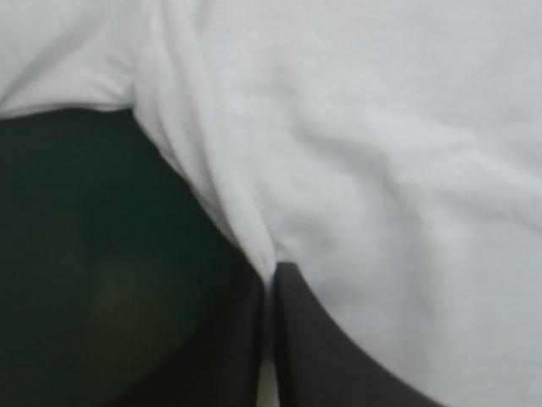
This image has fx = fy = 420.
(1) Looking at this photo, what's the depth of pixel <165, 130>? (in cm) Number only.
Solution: 12.0
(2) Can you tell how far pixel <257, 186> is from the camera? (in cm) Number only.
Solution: 12.7
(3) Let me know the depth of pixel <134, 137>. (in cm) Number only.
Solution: 12.4
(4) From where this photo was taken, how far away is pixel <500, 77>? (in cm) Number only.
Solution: 13.1
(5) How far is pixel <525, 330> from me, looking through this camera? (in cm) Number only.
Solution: 13.9
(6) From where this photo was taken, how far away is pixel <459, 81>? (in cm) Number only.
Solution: 13.1
